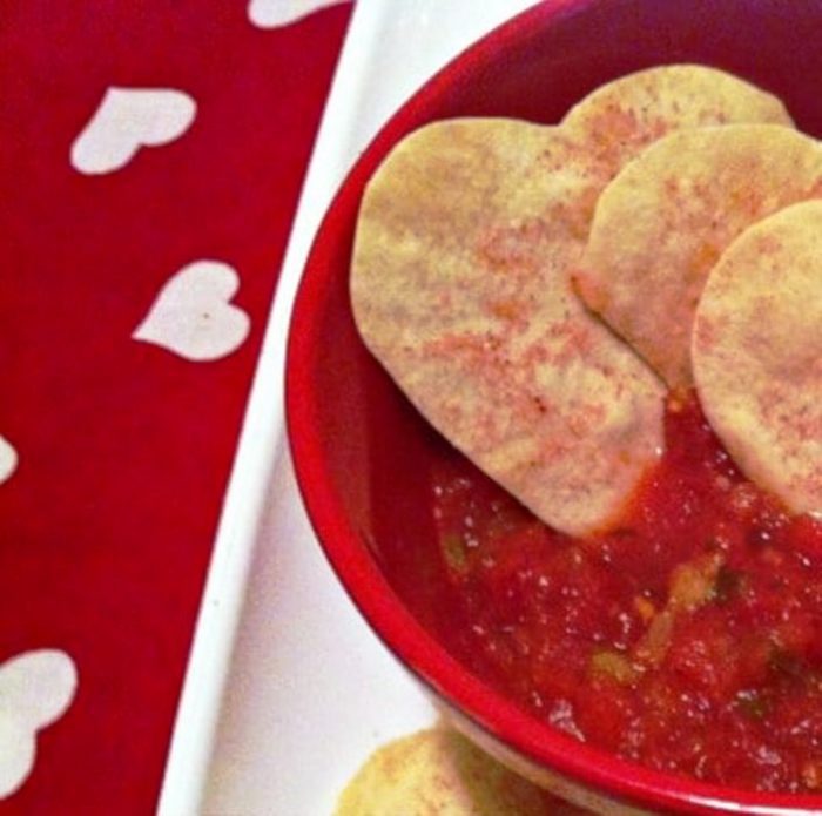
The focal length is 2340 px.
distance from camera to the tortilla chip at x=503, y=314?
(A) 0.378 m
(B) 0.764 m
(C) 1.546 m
A
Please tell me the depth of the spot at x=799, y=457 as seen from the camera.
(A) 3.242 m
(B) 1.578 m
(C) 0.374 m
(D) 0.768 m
C
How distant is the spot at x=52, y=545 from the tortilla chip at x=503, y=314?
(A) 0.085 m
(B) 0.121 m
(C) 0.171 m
B
